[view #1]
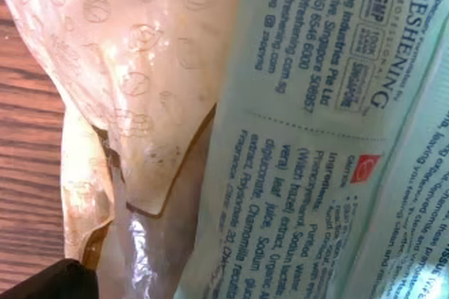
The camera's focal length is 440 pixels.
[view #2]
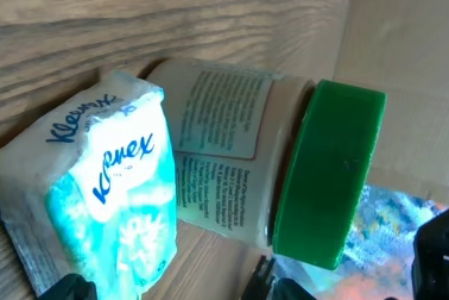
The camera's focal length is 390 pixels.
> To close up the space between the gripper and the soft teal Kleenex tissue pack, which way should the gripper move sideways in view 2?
Left.
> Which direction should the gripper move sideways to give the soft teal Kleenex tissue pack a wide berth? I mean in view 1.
Left.
